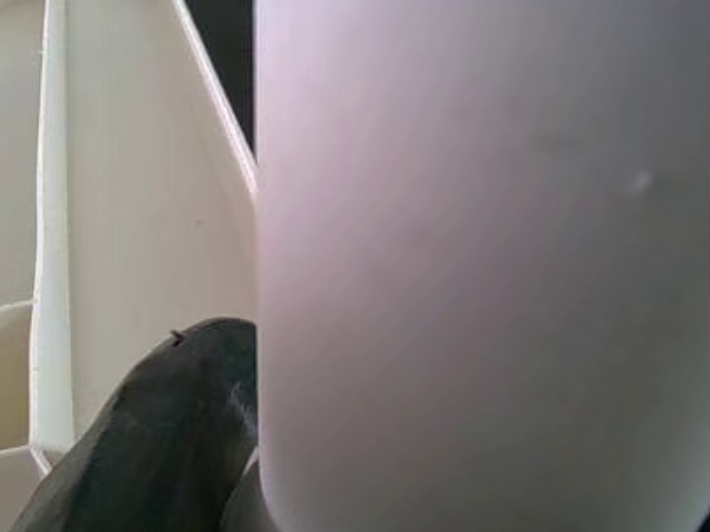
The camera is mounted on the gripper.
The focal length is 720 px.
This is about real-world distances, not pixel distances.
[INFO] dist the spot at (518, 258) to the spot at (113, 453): 38 millimetres
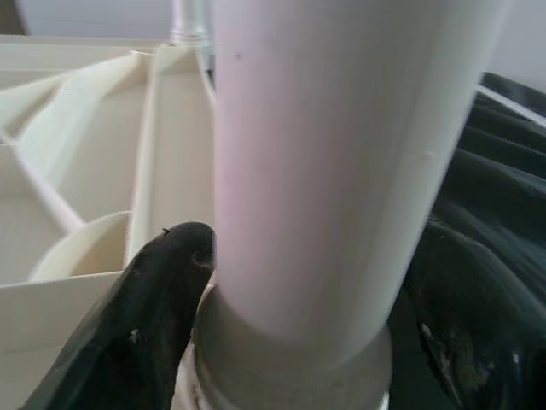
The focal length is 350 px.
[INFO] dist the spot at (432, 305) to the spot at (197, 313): 48 millimetres
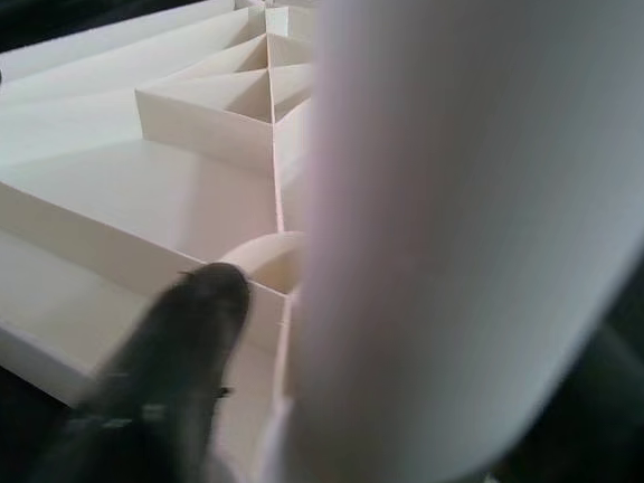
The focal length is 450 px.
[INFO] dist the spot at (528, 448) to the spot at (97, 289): 162 millimetres
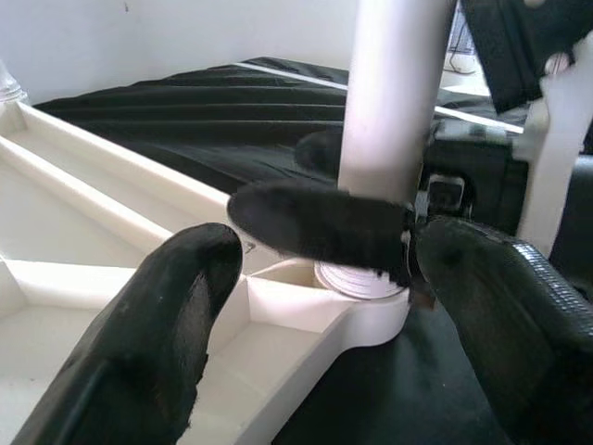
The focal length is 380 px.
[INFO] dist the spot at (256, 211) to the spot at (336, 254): 36 millimetres
